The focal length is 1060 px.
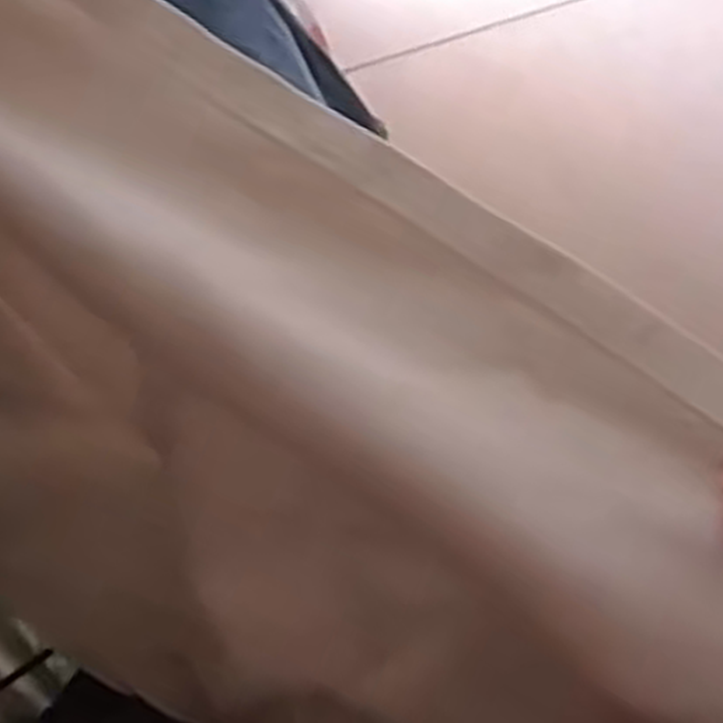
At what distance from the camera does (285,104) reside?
335 millimetres

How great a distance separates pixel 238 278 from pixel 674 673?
6.61 inches

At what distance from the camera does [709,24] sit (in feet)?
3.980

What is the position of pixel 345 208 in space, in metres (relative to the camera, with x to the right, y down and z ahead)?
(-0.005, -0.049, 0.333)

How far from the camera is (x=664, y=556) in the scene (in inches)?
11.85

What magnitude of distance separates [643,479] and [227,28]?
0.529m

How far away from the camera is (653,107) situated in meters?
1.155

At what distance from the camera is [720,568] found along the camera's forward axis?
0.299 meters

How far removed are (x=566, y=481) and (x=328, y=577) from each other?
140mm

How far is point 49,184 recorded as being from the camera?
1.067 feet

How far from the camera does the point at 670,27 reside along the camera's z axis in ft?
3.995

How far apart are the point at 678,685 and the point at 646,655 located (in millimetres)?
11

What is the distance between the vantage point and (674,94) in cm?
117.1

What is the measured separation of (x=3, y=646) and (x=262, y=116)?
436 millimetres

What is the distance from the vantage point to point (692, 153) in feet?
3.763

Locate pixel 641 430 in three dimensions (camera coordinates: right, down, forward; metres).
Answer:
(0.082, 0.019, 0.311)

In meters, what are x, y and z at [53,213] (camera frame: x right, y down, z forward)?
(-0.094, -0.046, 0.324)
